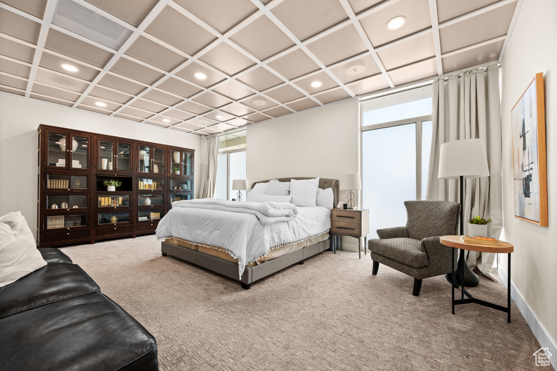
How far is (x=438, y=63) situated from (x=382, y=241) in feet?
8.46

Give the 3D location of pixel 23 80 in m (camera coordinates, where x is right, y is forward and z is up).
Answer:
(-4.04, 3.76, 1.65)

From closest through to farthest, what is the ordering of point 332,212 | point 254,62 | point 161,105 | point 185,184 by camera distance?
point 254,62, point 332,212, point 161,105, point 185,184

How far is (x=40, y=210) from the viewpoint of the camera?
4227 millimetres

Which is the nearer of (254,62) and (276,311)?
(276,311)

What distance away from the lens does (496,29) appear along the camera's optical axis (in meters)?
2.57

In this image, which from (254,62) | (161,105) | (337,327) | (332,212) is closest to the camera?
(337,327)

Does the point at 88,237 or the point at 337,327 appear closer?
the point at 337,327

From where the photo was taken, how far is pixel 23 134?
4.46 meters

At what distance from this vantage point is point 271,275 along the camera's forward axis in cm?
294

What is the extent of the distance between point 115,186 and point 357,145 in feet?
16.8

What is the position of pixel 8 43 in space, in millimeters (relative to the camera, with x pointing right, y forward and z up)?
(-3202, 2826, 1680)

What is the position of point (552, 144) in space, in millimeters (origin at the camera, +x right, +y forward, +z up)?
(1843, 1601, 278)

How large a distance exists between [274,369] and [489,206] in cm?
334

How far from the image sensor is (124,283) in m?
2.64

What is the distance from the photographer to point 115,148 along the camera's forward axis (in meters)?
5.14

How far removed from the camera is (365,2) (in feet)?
7.40

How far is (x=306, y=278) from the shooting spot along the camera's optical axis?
2.86 meters

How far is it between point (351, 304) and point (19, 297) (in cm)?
230

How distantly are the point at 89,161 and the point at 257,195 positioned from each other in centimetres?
345

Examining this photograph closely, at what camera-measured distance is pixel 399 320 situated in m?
1.92

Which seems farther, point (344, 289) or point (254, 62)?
point (254, 62)

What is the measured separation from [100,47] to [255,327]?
3.58 metres
